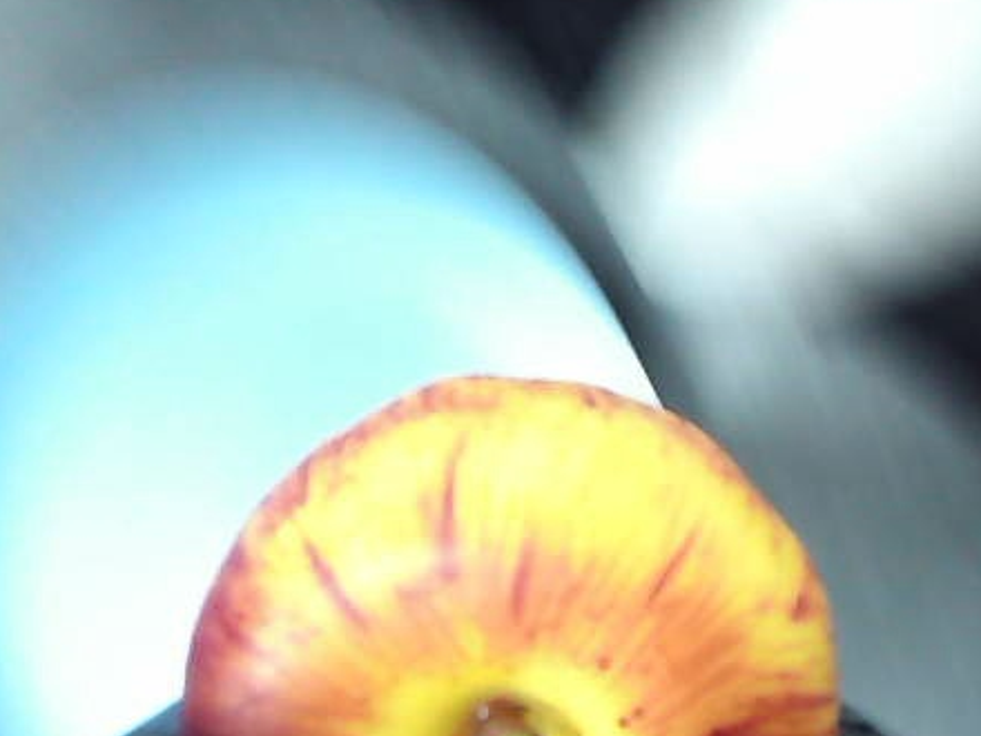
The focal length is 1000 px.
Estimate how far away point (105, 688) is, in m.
0.25
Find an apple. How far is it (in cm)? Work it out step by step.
Location: (516, 701)
Edges: (186, 707), (837, 707)
Size in pixels = 837 - 186 = 651 px
Real size ≈ 5.6 cm
Distance = focal length × real size / size in pixels = 1000 × 5.6 / 651 = 8.6 cm
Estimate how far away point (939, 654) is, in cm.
23.1
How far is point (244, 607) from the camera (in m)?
0.09
